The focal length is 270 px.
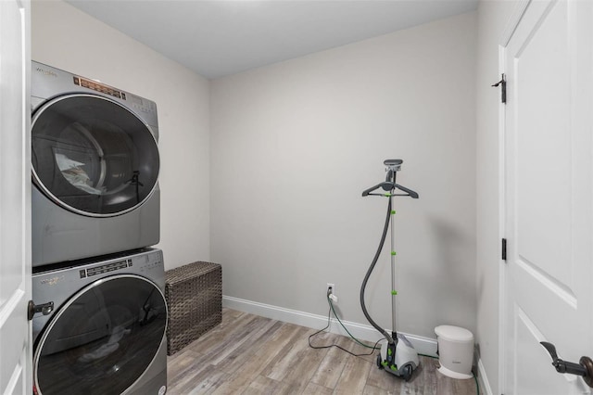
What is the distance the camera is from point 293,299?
106 inches

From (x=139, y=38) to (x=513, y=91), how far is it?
2.78 meters

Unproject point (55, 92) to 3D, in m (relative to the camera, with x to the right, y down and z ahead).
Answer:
(-1.01, -0.44, 1.10)

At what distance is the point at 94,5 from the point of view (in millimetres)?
1930

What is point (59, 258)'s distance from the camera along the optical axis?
1097 millimetres

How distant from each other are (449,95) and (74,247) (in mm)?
2559

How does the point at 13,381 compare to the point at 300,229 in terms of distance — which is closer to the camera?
the point at 13,381

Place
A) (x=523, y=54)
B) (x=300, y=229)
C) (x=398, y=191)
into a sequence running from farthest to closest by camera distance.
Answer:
(x=300, y=229) → (x=398, y=191) → (x=523, y=54)

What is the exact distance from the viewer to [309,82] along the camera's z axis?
2.60 metres

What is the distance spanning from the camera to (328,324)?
8.24ft

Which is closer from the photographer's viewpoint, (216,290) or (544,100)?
(544,100)

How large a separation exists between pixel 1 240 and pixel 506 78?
194 cm

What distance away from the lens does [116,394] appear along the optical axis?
4.19 ft

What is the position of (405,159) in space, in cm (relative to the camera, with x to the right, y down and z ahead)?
(92, -32, 223)

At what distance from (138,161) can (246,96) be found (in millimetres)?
1789

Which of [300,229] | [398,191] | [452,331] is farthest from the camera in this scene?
[300,229]

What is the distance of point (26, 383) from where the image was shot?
0.80m

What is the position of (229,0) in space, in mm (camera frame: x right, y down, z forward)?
(-478, -1400, 1885)

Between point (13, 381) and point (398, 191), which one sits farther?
point (398, 191)

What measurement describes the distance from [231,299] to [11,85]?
277cm

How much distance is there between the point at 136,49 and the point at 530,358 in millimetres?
3316

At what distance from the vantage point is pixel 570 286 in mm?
739

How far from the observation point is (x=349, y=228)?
244cm
